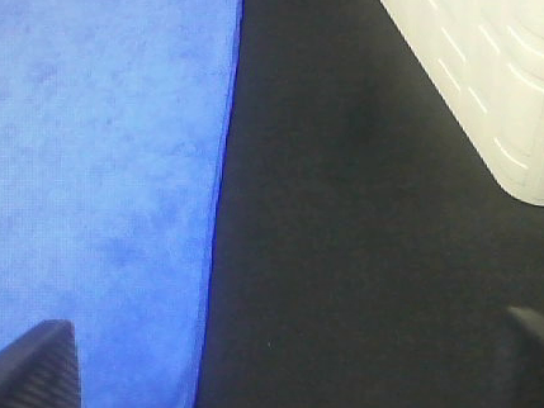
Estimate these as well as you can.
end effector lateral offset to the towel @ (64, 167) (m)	left by 0.16
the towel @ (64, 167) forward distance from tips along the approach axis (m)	0.39
